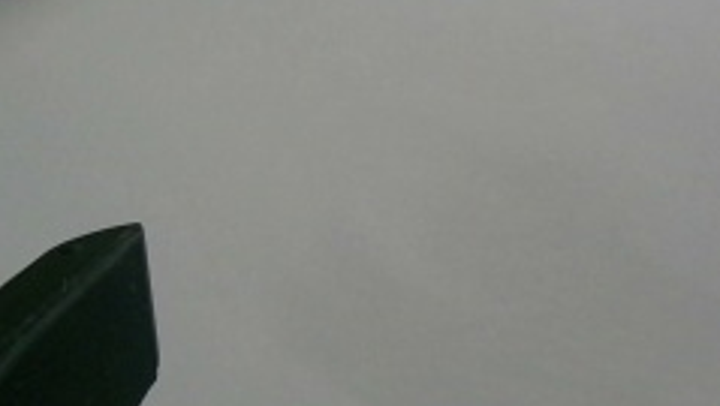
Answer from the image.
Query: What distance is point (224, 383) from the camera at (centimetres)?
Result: 22.3 centimetres
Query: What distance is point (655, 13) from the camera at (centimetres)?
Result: 30.0 centimetres
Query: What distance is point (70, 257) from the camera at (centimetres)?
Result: 8.4 centimetres
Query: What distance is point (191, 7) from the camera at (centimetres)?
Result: 35.7 centimetres
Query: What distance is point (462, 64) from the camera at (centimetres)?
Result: 29.9 centimetres
